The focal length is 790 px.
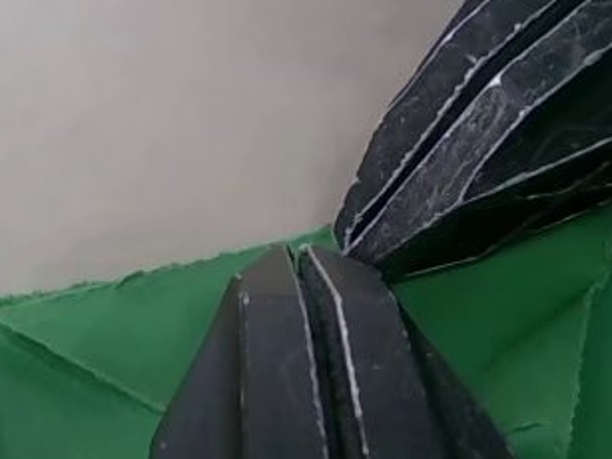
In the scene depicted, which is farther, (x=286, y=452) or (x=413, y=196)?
(x=413, y=196)

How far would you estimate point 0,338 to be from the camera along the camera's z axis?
0.097 meters

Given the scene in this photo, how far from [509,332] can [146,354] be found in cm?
4.7

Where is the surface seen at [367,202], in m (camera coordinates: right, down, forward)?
(0.007, -0.003, 0.098)

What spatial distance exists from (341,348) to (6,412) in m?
0.048

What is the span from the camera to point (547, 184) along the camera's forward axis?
0.291 feet

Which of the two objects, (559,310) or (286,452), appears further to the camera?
(559,310)

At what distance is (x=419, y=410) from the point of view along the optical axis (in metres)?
0.064

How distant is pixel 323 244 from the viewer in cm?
12.1

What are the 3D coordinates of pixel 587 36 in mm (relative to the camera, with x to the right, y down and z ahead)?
(30, -21, 87)

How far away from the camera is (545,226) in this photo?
0.103 m

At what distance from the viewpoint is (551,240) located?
10.5 centimetres

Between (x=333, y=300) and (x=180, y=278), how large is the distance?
0.040 metres

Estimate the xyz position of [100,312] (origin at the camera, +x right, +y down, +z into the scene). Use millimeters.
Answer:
(-27, 11, 101)

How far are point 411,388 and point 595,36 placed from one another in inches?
1.78

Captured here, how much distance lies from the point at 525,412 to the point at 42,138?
85 millimetres

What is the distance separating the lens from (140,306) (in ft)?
0.337

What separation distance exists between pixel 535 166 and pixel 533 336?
0.029 metres

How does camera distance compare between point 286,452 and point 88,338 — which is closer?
point 286,452

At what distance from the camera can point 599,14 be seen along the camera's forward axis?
0.285 ft

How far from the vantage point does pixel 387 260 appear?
0.094 meters
